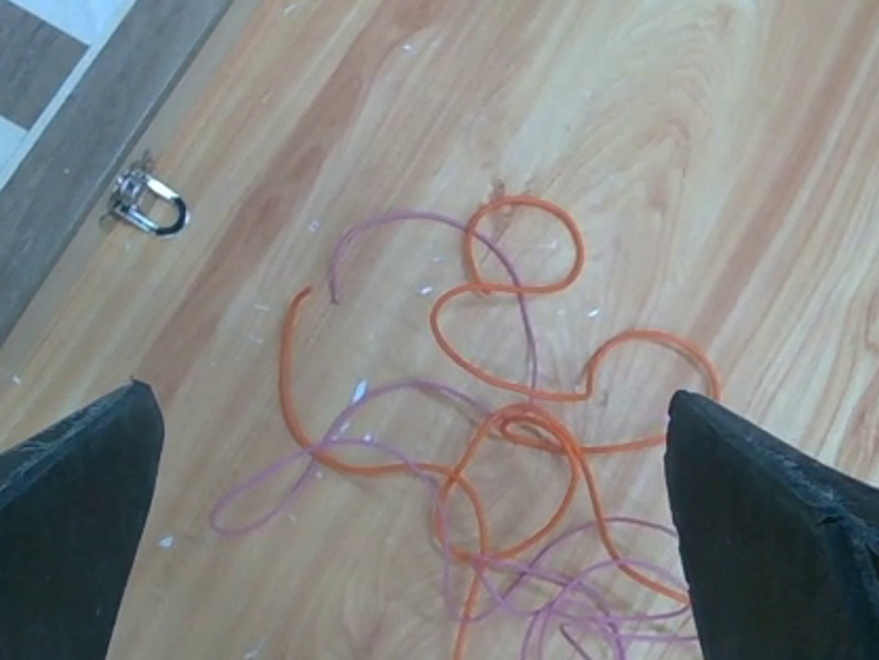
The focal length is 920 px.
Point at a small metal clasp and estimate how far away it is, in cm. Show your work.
Pixel: (135, 184)
Edges: (123, 174), (169, 234)
Size in the image = sqrt((169 - 123)^2 + (234 - 174)^2) = 76 px
True size: about 2.3 cm
Depth = focal length * true size / size in the image = 920 * 2.3 / 76 = 27.8 cm
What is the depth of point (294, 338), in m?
0.279
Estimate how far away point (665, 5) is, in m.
0.318
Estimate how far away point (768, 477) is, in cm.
10.7
